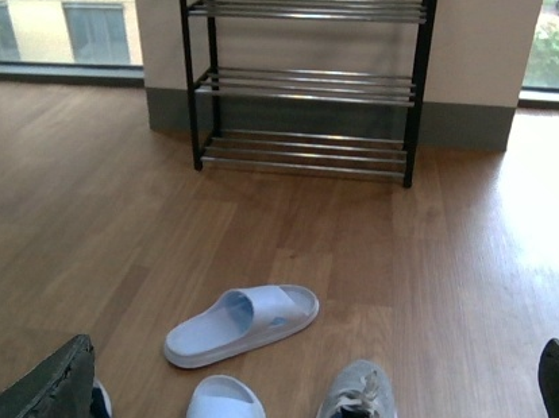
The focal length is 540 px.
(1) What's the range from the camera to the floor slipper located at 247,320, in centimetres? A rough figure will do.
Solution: Roughly 78 centimetres.
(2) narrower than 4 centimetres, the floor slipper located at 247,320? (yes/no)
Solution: No.
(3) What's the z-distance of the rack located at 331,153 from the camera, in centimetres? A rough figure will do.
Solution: Roughly 137 centimetres.
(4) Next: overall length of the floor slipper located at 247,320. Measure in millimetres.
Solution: Roughly 241 millimetres.
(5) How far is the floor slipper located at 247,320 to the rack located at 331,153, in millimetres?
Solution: Roughly 701 millimetres.
